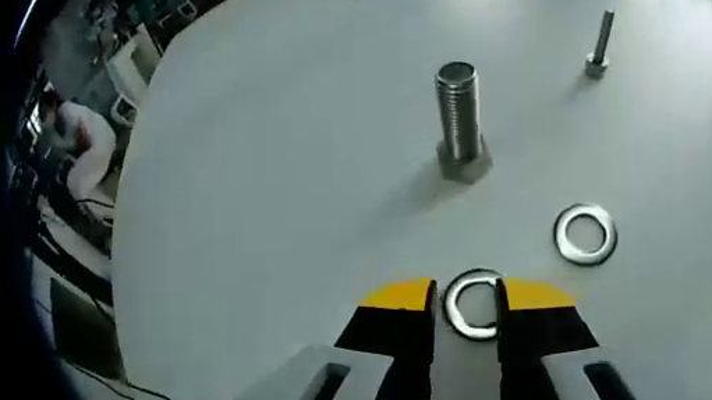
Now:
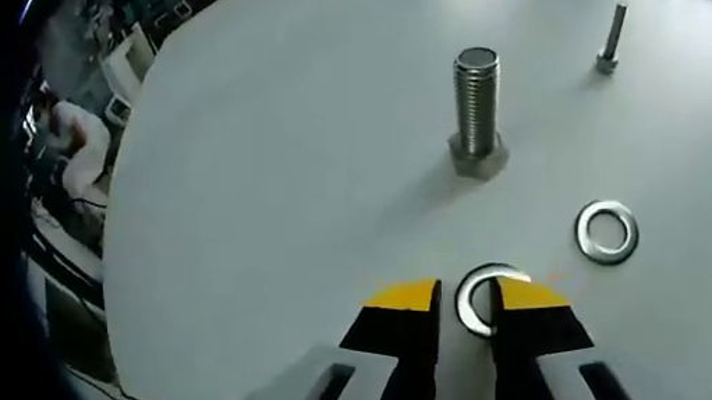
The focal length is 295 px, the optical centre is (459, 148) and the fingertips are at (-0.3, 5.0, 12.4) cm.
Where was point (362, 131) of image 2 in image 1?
[357, 137]
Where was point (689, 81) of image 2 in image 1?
[681, 83]
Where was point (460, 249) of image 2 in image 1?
[446, 252]
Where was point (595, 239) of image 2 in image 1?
[573, 241]
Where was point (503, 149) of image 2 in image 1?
[487, 156]
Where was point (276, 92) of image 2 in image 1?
[278, 99]
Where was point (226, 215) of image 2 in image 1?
[231, 220]
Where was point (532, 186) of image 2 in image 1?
[514, 190]
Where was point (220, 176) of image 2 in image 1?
[226, 182]
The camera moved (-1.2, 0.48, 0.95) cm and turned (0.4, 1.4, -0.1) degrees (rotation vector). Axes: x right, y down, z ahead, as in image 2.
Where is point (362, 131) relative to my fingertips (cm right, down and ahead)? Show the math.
In image 1: (357, 137)
Lens distortion: too large to triangulate
Depth by eye ≈ 18.7 cm
Right of the camera ≈ -6.4 cm
Down from the camera ≈ -1.1 cm
Offset = (right, down, depth) - fingertips = (-6.4, -1.1, 18.7) - (-0.3, 5.0, 12.4) = (-6.1, -6.1, 6.3) cm
Between the fingers? no
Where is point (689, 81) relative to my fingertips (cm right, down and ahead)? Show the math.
In image 1: (681, 83)
Lens distortion: too large to triangulate
Depth by eye ≈ 21.1 cm
Right of the camera ≈ 21.6 cm
Down from the camera ≈ -6.3 cm
Offset = (right, down, depth) - fingertips = (21.6, -6.3, 21.1) - (-0.3, 5.0, 12.4) = (21.9, -11.3, 8.7) cm
Between the fingers? no
